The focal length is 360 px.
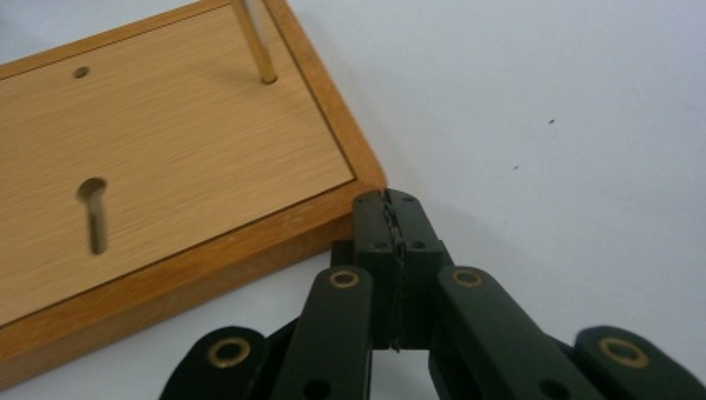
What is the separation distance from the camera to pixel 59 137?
125mm

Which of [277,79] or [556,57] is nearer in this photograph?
[277,79]

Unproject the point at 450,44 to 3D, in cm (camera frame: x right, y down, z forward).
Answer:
(4.4, -7.0, 16.2)

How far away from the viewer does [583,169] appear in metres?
0.130

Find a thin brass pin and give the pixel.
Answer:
[255, 42]

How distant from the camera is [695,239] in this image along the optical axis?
0.380 ft

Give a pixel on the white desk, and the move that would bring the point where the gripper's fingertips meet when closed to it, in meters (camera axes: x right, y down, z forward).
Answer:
[541,109], offset (0.066, -0.042, 0.030)

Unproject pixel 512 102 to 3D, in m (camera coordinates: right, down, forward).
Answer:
(0.064, -0.039, 0.145)

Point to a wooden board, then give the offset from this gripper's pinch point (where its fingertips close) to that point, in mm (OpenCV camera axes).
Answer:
(167, 159), offset (-70, -20, 7)

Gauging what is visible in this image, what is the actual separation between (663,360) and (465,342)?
0.027 meters

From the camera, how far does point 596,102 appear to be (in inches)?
5.61

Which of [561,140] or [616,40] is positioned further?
[616,40]

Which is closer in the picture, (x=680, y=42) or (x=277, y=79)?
(x=277, y=79)

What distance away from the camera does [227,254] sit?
0.343 ft

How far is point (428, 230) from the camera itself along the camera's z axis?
0.082 metres

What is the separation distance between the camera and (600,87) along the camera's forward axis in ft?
0.478

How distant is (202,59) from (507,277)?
0.135 meters

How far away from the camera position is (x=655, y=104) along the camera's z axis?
14.0cm

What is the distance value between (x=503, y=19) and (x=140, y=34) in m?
0.159
